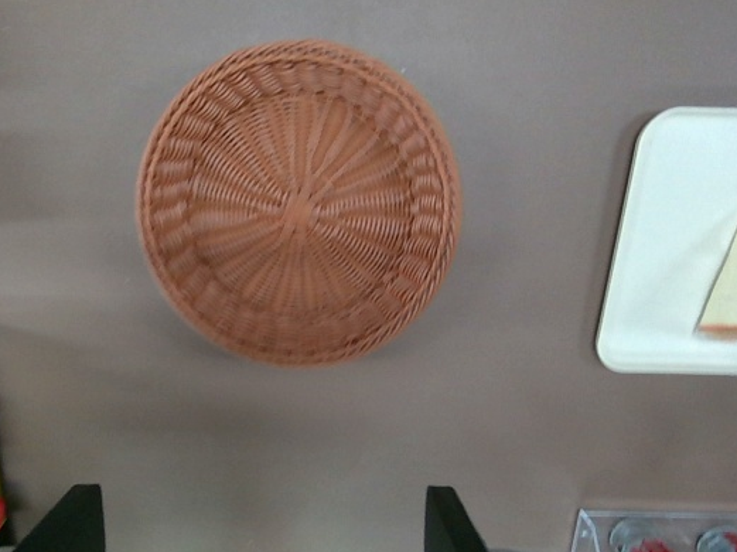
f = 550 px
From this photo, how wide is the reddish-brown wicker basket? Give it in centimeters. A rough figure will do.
~29 centimeters

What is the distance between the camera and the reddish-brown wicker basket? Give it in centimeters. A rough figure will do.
~54 centimeters

